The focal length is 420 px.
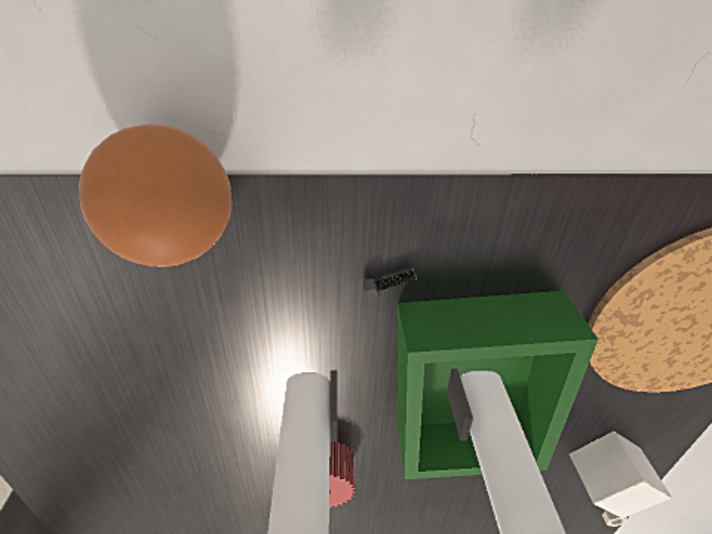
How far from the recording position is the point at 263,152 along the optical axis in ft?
0.475

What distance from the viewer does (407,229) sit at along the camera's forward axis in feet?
0.542

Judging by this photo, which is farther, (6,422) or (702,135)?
(6,422)

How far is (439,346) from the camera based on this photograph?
0.166 meters

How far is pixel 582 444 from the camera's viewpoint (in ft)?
0.860

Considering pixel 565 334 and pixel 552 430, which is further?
pixel 552 430

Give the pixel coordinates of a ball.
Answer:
[155, 195]

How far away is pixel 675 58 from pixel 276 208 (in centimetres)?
13.8

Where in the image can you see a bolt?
(386,282)

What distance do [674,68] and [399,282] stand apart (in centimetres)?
11.3

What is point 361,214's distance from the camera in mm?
160

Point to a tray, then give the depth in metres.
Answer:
(487, 337), 0.168 metres

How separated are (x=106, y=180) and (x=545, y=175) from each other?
0.142 m

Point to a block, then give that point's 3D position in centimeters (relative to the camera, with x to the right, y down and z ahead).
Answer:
[619, 475], at (14.5, 11.5, 24.1)

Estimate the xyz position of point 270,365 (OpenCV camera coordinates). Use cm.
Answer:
(-4.2, 4.9, 20.7)

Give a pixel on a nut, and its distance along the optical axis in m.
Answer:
[613, 519], 0.310 m

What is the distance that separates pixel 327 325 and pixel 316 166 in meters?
0.076

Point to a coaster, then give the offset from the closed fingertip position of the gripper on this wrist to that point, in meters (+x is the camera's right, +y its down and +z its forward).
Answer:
[706, 306], offset (0.143, -0.018, 0.061)

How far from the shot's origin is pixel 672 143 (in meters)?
0.152

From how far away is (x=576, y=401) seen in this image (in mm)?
236

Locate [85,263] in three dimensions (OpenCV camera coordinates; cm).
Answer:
(-10.9, -0.2, 16.6)

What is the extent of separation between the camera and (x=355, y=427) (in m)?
0.241
